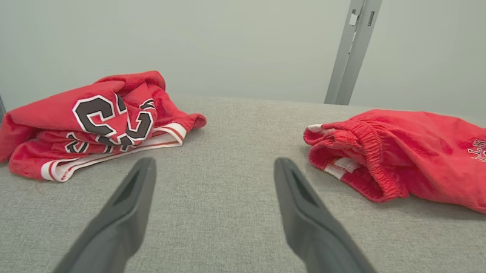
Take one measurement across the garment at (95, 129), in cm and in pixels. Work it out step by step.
Real size ≈ 8.5 cm
Edge pixels: (82, 87), (105, 160)
Size in the image = √((105 − 82)² + (160 − 87)²) = 77 px
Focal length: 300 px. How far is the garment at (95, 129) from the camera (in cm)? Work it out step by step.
Distance from the camera = focal length × real size ÷ size in the image = 300 × 8.5 ÷ 77 = 33.1 cm
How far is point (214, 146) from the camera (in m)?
0.376
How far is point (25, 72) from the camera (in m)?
0.842
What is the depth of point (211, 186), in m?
0.312
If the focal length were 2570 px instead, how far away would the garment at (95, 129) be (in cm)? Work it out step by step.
Distance from the camera = focal length × real size ÷ size in the image = 2570 × 8.5 ÷ 77 = 283.7 cm
